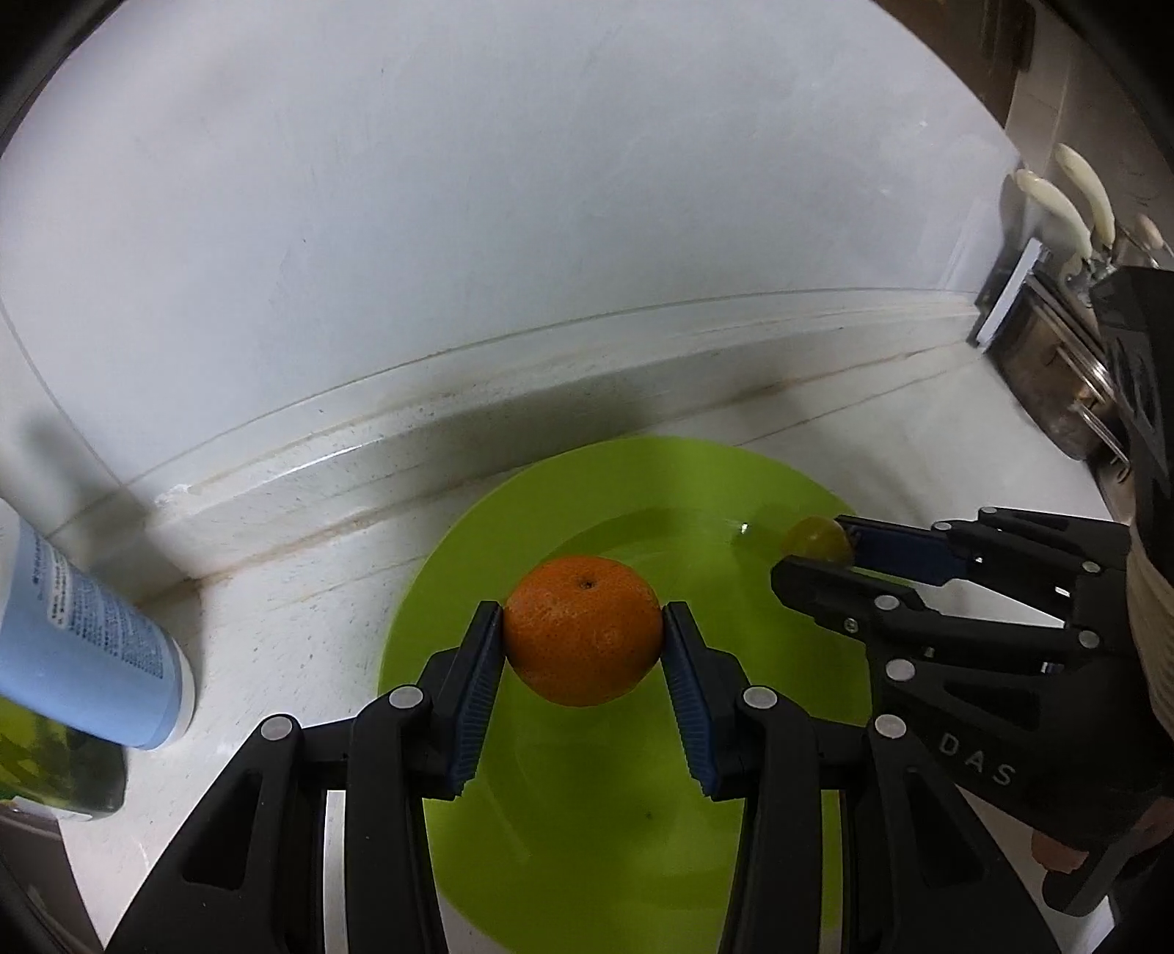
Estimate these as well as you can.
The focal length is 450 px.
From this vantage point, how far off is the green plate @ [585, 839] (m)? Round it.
0.12 m.

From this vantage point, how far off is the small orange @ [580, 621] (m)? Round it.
0.10 m.

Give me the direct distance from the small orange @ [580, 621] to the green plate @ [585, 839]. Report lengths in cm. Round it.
9 cm.

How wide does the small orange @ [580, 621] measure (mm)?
39 mm.

